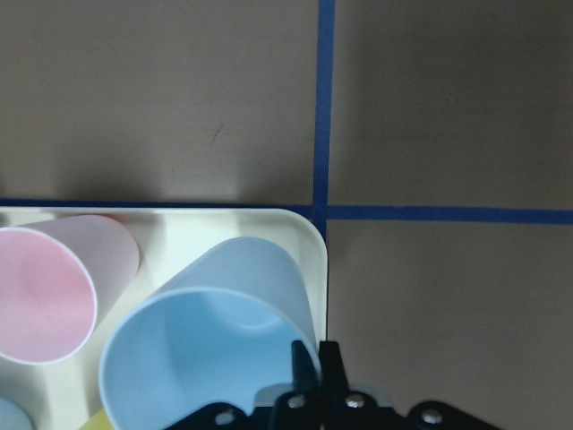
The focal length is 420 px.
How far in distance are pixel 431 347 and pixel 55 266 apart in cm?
26.9

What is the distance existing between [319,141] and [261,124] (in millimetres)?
40

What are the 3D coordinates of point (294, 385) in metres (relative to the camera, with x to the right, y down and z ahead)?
(0.002, 0.051, 0.126)

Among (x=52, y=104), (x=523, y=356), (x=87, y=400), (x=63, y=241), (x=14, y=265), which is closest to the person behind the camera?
(x=63, y=241)

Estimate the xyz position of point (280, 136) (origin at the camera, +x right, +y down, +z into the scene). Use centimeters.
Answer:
(-0.5, -5.3, 27.7)

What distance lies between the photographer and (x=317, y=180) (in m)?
0.28

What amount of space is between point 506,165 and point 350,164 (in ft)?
0.34

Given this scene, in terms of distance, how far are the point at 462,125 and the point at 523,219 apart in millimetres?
78

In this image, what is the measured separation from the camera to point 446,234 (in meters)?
0.29

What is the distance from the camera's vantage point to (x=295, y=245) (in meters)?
0.29

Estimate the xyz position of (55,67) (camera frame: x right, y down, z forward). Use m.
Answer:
(-0.154, -0.099, 0.273)

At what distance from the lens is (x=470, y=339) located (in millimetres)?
302

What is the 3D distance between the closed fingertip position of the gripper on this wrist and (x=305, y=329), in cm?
2.4

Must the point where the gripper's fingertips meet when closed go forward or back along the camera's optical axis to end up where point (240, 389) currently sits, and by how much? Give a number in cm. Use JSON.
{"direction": "forward", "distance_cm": 3.4}

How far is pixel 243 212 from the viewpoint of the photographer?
0.29m

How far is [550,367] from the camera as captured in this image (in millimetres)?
304

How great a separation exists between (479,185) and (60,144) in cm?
28.6

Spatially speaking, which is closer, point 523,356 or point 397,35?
point 397,35

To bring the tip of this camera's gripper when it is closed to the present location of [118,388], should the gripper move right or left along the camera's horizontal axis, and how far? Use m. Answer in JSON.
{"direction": "left", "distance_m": 0.079}

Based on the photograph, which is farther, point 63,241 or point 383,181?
point 383,181

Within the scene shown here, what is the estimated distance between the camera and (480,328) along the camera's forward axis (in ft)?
0.98

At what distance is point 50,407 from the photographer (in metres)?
0.33

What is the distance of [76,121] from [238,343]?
18.7 cm

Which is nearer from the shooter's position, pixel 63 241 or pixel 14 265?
pixel 63 241

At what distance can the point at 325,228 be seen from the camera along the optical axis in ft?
0.95

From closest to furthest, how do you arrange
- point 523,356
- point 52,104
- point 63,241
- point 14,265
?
1. point 63,241
2. point 14,265
3. point 52,104
4. point 523,356

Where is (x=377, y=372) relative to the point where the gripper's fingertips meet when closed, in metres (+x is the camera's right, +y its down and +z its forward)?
(0.054, 0.059, 0.152)
